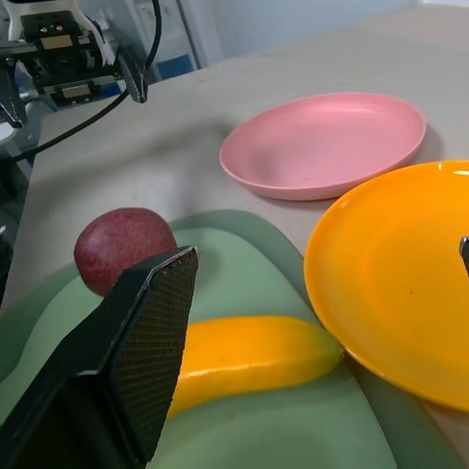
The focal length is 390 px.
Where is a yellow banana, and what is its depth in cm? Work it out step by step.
Position in the image: (242, 354)
Edges: (239, 317), (257, 391)
Size in the image = √((257 - 239)² + (391 - 317)²) = 76 px
True size ≈ 3.6 cm
Distance from the camera = focal length · true size / size in the image = 390 · 3.6 / 76 = 18.5 cm
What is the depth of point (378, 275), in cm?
23.9
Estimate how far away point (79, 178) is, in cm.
44.1
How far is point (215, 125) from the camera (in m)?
0.490
